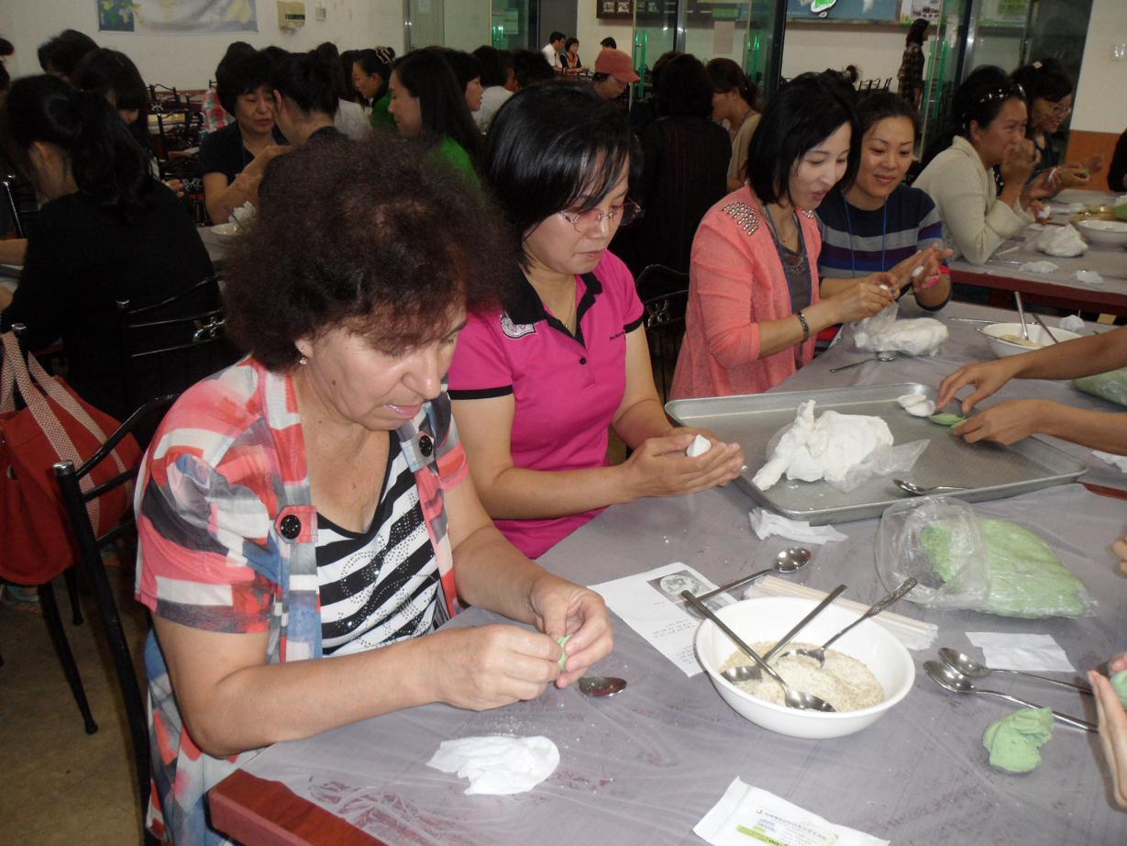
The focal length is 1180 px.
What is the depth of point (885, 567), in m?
1.41
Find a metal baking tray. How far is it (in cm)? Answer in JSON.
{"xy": [875, 495], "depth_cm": 157.1}
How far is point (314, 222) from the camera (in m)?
1.17
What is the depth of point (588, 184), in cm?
161.1
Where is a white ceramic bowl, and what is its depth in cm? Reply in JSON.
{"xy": [816, 630], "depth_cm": 126.0}
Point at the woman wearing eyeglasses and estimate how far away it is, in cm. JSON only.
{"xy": [565, 333], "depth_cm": 174.1}
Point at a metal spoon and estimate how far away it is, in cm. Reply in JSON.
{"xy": [966, 686], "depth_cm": 121.5}
